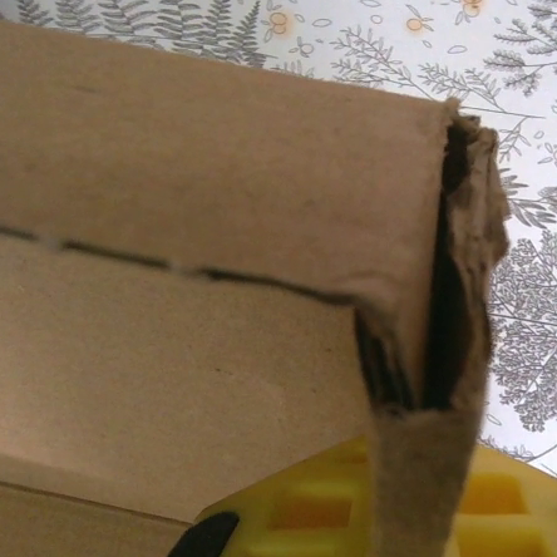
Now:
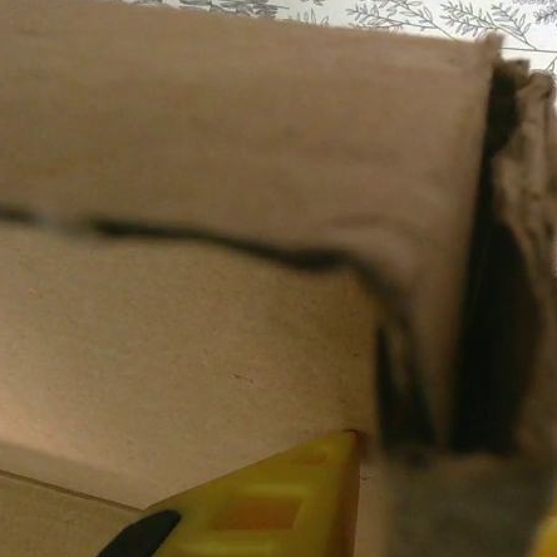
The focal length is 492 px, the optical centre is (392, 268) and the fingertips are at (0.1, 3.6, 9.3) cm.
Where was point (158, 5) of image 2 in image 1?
[154, 47]
